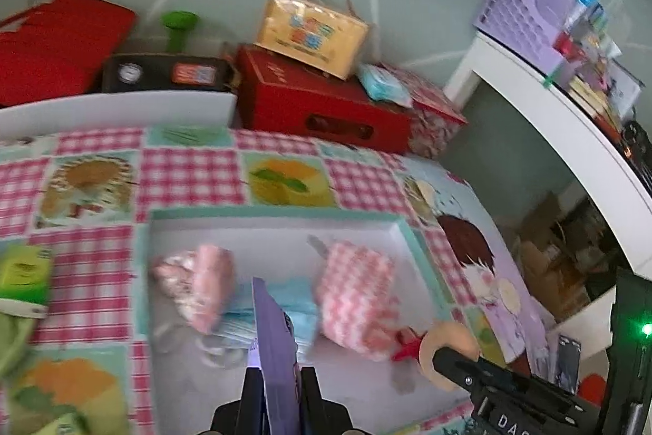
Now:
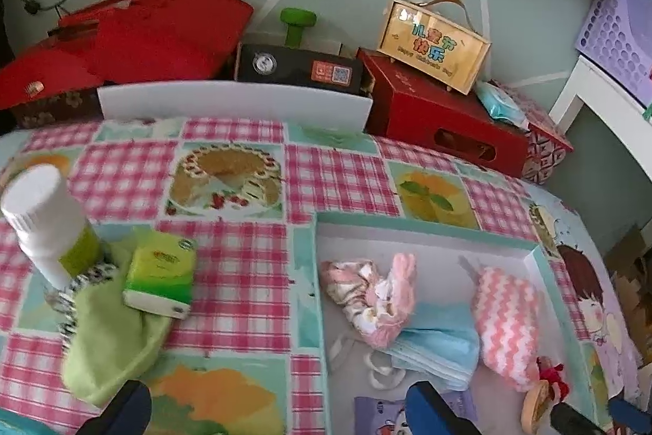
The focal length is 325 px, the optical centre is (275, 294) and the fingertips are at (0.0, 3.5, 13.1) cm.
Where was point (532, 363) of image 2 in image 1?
[374, 331]
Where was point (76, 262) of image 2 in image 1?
out of view
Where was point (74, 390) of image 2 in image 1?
out of view
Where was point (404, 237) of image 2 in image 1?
[248, 223]
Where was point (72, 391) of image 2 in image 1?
out of view
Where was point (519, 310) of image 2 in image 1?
[362, 280]
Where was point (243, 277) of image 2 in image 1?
[94, 277]
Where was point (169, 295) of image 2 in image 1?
[28, 299]
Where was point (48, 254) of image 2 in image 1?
out of view
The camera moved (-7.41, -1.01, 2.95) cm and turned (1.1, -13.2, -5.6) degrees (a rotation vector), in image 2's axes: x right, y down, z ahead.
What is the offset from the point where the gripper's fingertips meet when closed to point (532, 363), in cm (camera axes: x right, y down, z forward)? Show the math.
Same point in image 1: (374, 331)
Lens distortion: too large to triangulate
Estimated depth ≈ 19.2 cm
Right of the camera ≈ 20.2 cm
Down from the camera ≈ 5.4 cm
Offset = (right, down, depth) - fingertips = (20.2, 5.4, 19.2) - (0.0, 3.5, 13.1) = (20.2, 1.9, 6.1) cm
Between the fingers? no
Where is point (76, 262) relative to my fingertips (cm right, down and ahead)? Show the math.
Same point in image 1: out of view, so can't triangulate
Estimated depth ≈ 21.2 cm
Right of the camera ≈ -15.2 cm
Down from the camera ≈ -2.5 cm
Offset = (right, down, depth) - fingertips = (-15.2, -2.5, 21.2) - (0.0, 3.5, 13.1) = (-15.2, -6.0, 8.1) cm
Between the fingers? no
